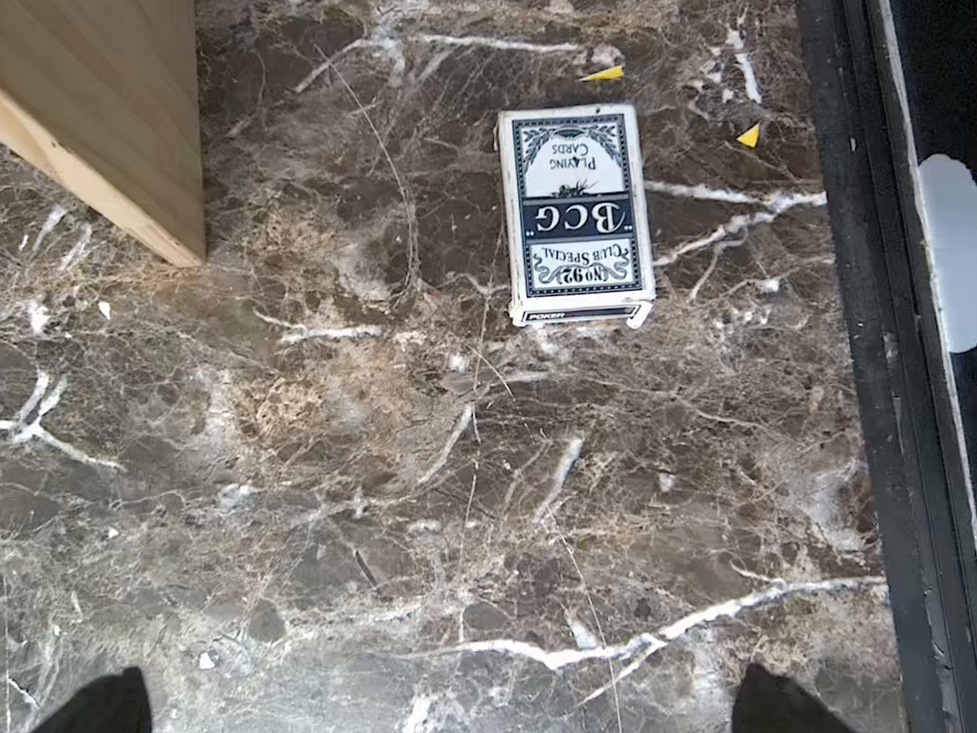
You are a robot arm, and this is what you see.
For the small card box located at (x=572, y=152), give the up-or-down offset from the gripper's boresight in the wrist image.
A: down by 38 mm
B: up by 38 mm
B

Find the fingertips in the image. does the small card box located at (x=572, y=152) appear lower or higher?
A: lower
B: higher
B

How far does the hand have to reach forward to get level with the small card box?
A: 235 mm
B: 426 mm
A

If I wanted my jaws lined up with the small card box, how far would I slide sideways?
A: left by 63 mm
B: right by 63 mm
B

